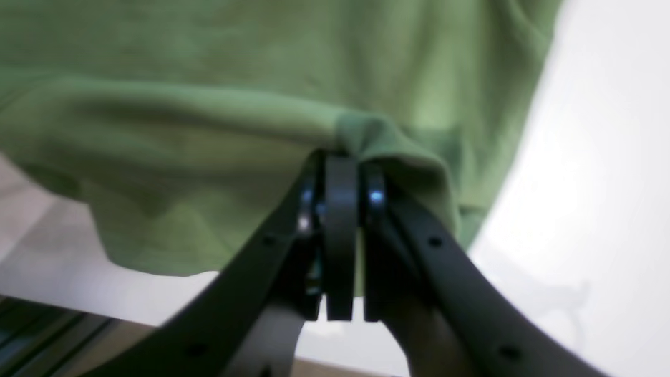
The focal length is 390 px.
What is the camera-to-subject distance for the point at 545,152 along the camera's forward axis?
0.171 m

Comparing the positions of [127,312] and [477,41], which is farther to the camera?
[127,312]

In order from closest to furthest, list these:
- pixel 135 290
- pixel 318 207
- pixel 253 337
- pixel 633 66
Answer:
pixel 253 337
pixel 318 207
pixel 633 66
pixel 135 290

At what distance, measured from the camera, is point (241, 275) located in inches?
2.92

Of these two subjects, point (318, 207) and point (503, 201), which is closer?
point (318, 207)

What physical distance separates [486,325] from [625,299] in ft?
0.596

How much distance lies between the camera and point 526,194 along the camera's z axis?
0.587 feet

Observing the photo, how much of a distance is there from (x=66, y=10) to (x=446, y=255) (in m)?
0.182

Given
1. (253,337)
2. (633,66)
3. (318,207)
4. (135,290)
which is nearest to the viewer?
(253,337)

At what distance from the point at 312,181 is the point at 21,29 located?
15.9cm

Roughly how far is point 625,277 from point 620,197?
4.4 centimetres

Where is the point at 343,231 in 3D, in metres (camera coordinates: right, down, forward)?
(0.002, 0.010, 0.089)

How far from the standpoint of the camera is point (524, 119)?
164 mm

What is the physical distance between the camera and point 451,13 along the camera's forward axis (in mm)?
154

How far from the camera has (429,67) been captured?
0.159 meters

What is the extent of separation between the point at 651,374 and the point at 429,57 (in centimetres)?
21.0

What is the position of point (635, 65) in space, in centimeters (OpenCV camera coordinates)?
(12.0, -4.9, 15.3)

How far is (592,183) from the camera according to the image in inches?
6.79

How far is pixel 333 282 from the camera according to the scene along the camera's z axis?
92 millimetres

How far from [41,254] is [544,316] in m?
0.285

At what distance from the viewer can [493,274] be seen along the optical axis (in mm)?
196

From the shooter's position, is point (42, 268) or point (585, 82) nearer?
point (585, 82)

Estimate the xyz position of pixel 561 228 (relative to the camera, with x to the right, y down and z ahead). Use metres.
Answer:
(0.109, 0.019, 0.182)
